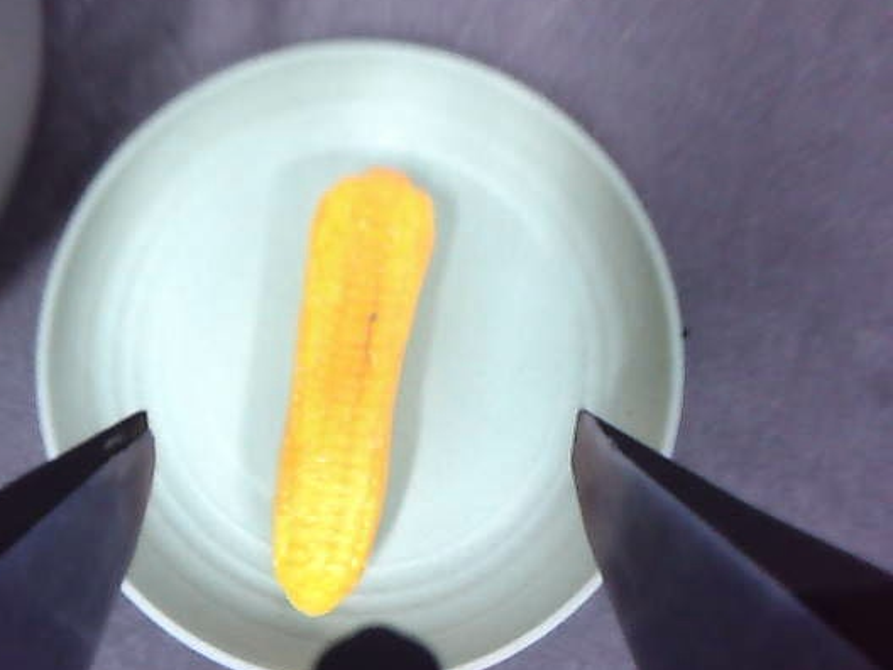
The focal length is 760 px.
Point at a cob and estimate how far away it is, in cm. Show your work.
Location: (354, 388)
Edge pixels: (300, 612), (385, 168)
Apparent size = sqrt((385 - 300)**2 + (612 - 168)**2) = 452 px
Actual size ~ 13.5 cm
Distance from the camera = focal length * actual size / apparent size = 760 * 13.5 / 452 = 22.7 cm
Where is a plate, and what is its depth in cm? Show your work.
Location: (555, 236)
Edge pixels: (210, 78), (519, 650)
Apparent size = sqrt((519 - 210)**2 + (650 - 78)**2) = 650 px
Actual size ~ 20.1 cm
Distance from the camera = focal length * actual size / apparent size = 760 * 20.1 / 650 = 23.5 cm
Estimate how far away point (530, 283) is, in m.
0.26
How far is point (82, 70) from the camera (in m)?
0.28
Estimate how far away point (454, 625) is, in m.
0.23
